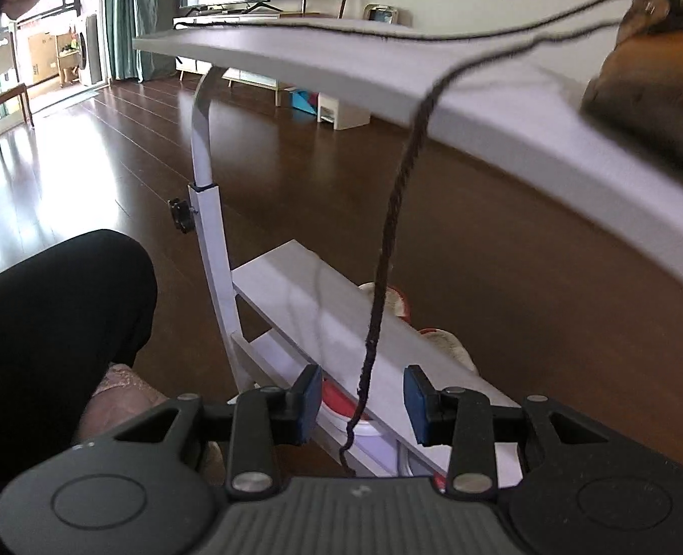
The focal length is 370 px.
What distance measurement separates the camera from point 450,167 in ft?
5.418

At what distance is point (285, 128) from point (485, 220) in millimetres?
1167

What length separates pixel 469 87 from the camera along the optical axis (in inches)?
5.38

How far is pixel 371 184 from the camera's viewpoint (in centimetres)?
147.0

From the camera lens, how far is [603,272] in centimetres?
116.0

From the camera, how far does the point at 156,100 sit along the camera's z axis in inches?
88.92

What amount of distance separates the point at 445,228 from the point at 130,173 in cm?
133.9

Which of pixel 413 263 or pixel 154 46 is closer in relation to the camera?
pixel 154 46

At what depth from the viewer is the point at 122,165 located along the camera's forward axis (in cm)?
148.7

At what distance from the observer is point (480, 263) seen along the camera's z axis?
1.138 metres

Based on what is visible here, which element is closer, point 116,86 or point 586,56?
point 586,56

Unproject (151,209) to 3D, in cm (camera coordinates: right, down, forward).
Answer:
(-68.8, -24.8, 122.0)

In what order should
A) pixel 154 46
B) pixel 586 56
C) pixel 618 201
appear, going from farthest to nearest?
pixel 586 56, pixel 154 46, pixel 618 201

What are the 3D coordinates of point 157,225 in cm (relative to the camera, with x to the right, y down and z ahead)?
(-62.1, -17.9, 115.1)

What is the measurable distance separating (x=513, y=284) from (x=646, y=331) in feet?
1.741

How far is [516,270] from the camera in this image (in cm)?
112.1

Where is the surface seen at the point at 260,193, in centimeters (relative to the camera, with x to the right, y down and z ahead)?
(-30.2, -31.2, 136.2)

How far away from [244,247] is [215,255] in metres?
0.731

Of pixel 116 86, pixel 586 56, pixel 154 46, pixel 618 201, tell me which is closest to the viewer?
pixel 618 201

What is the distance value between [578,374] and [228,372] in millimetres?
866

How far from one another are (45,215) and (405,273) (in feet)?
4.772

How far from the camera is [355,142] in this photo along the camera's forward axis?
5.906 ft

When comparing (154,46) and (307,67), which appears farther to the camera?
(154,46)
